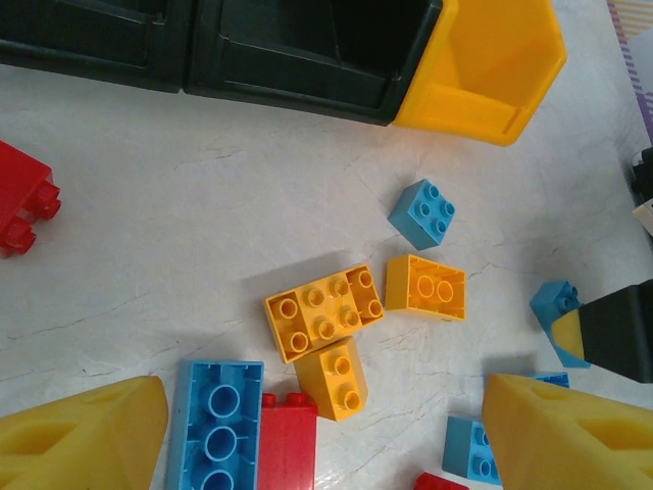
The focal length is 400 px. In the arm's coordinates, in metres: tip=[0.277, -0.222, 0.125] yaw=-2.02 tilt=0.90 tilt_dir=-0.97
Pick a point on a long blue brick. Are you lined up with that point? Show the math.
Long blue brick: pixel (214, 424)
Going straight down, the gripper lands at: (210, 385)
Error right in the image ≈ 0.003 m
Error up in the image ≈ -0.015 m
Image right, in the arm's axes = (cos(yaw), sin(yaw)) = (cos(-2.02), sin(-2.02)) = (-0.434, -0.901)
Image up, in the arm's axes = (-sin(yaw), cos(yaw)) = (0.901, -0.434)
Move = error right × image right + error up × image up = 0.003 × (-0.434, -0.901) + (-0.015) × (0.901, -0.434) = (-0.015, 0.004) m
Goal = tip + move = (0.277, -0.222) + (-0.015, 0.004) = (0.262, -0.218) m
Length of the move = √((-0.015)² + 0.004²) = 0.016 m
Lined up (within 0.02 m)? 0.016 < 0.02, so yes
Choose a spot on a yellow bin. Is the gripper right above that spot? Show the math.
Yellow bin: pixel (480, 61)
Going straight down, the gripper lands at: (210, 385)
Error right in the image ≈ 0.195 m
Error up in the image ≈ 0.240 m
Image right, in the arm's axes = (cos(yaw), sin(yaw)) = (cos(-2.02), sin(-2.02)) = (-0.434, -0.901)
Image up, in the arm's axes = (-sin(yaw), cos(yaw)) = (0.901, -0.434)
Move = error right × image right + error up × image up = 0.195 × (-0.434, -0.901) + 0.240 × (0.901, -0.434) = (0.132, -0.280) m
Goal = tip + move = (0.277, -0.222) + (0.132, -0.280) = (0.409, -0.502) m
Length of the move = √(0.132² + (-0.280)²) = 0.310 m
Lined up (within 0.02 m)? 0.310 ≥ 0.02, so no
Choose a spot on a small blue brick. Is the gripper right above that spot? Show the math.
Small blue brick: pixel (422, 213)
Going straight down, the gripper lands at: (210, 385)
Error right in the image ≈ 0.120 m
Error up in the image ≈ 0.096 m
Image right, in the arm's axes = (cos(yaw), sin(yaw)) = (cos(-2.02), sin(-2.02)) = (-0.434, -0.901)
Image up, in the arm's axes = (-sin(yaw), cos(yaw)) = (0.901, -0.434)
Move = error right × image right + error up × image up = 0.120 × (-0.434, -0.901) + 0.096 × (0.901, -0.434) = (0.034, -0.150) m
Goal = tip + move = (0.277, -0.222) + (0.034, -0.150) = (0.311, -0.372) m
Length of the move = √(0.034² + (-0.150)²) = 0.154 m
Lined up (within 0.02 m)? 0.154 ≥ 0.02, so no
